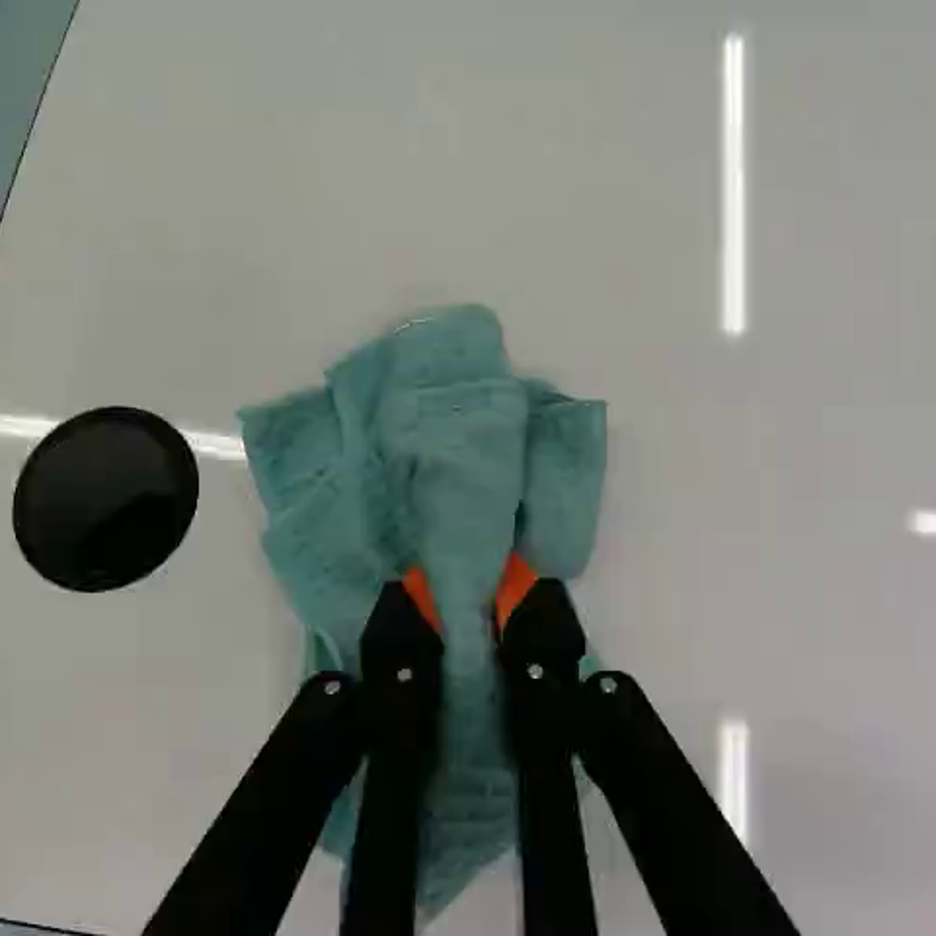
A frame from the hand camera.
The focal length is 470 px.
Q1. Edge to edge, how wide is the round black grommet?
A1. 9.3 cm

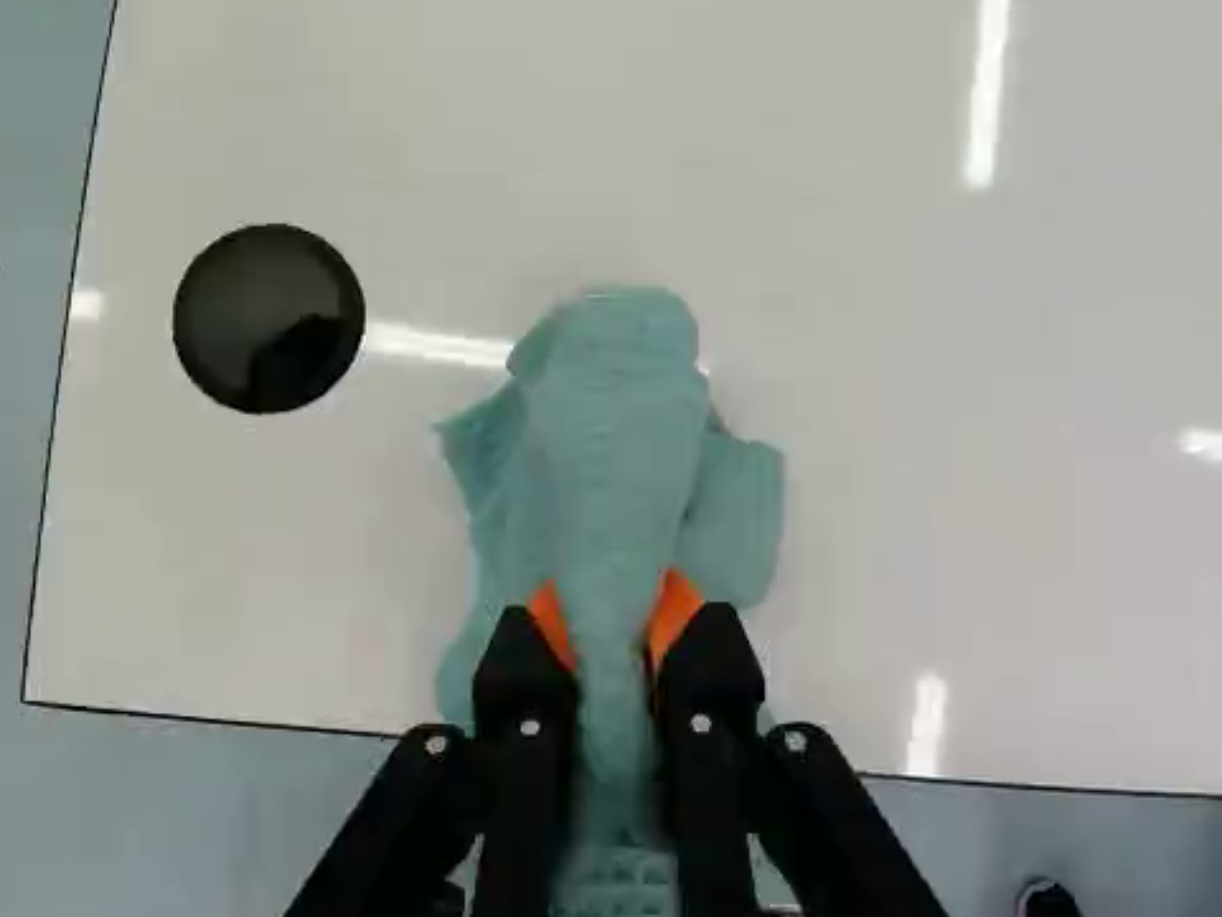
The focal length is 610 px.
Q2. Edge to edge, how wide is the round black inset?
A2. 9.0 cm

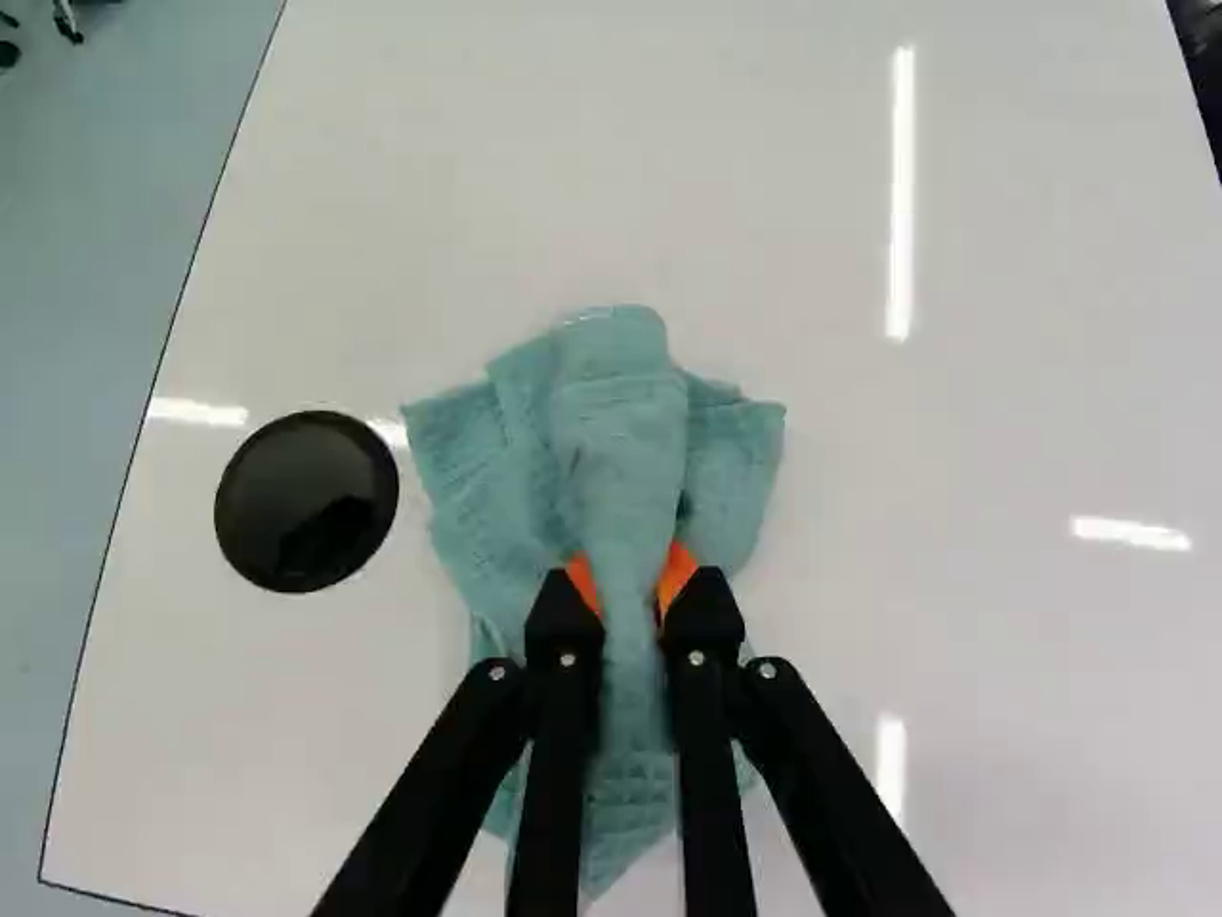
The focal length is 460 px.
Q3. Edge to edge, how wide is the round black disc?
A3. 9.2 cm

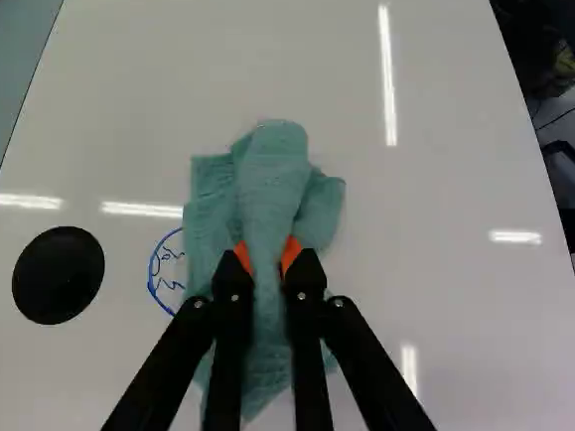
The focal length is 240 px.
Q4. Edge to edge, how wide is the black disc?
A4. 9.0 cm

